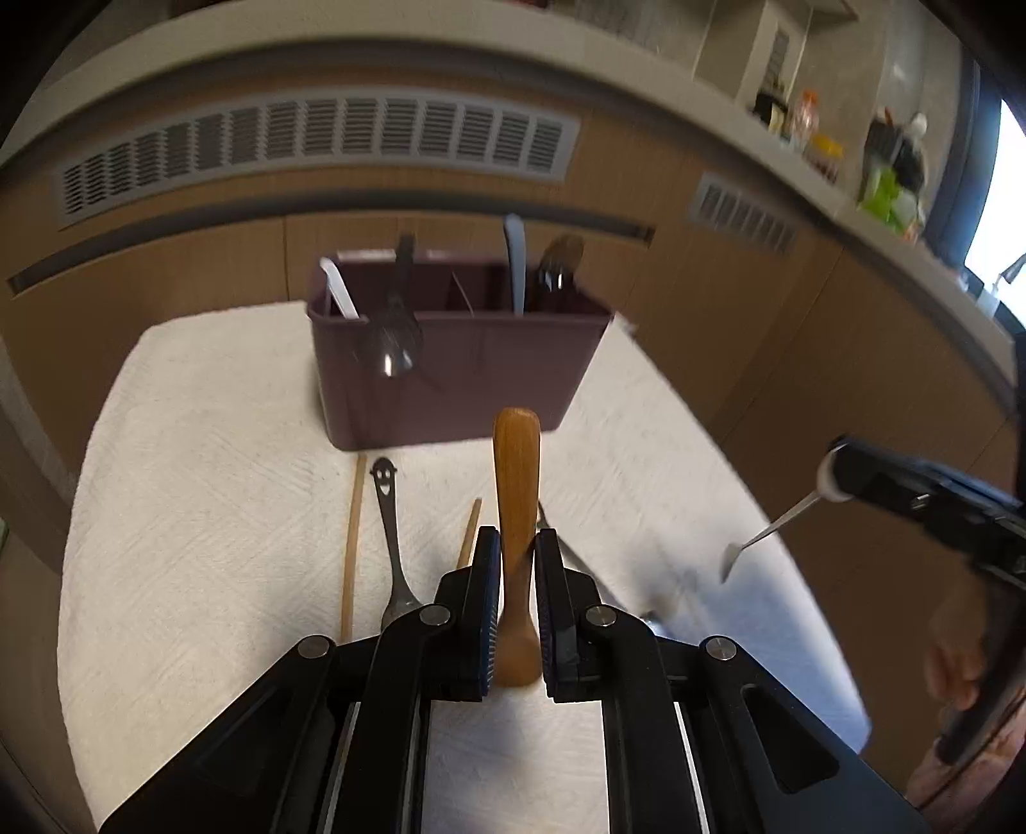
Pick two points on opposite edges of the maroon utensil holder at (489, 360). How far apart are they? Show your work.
Physical size ≈ 13.3 cm
Opposite edges: (452, 257), (473, 437)
Size in pixels = √((473 - 452)² + (437 - 257)²) = 181 px
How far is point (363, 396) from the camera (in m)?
0.233
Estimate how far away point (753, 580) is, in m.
0.254
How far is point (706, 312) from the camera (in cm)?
60.3
